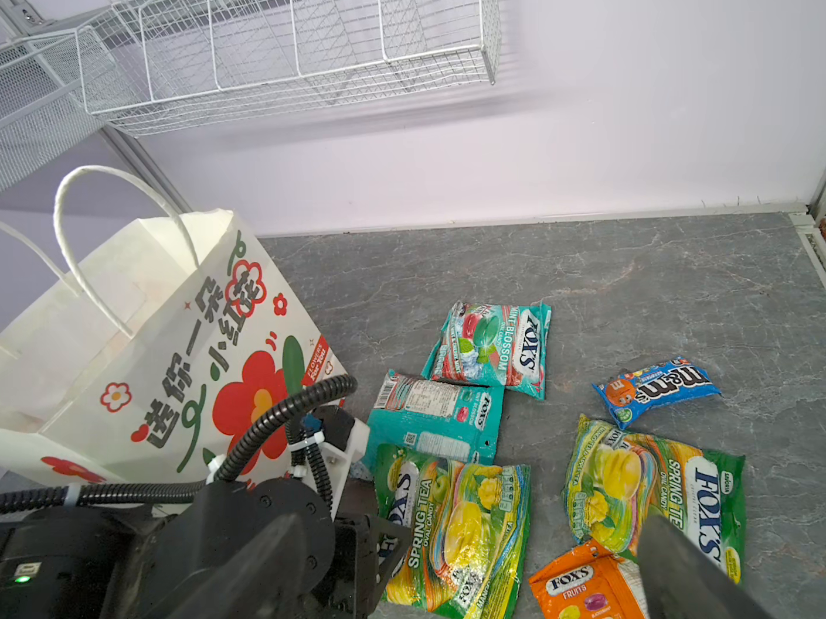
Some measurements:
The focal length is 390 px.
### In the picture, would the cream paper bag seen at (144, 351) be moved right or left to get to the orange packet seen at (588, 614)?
right

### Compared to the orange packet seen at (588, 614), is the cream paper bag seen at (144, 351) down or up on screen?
up

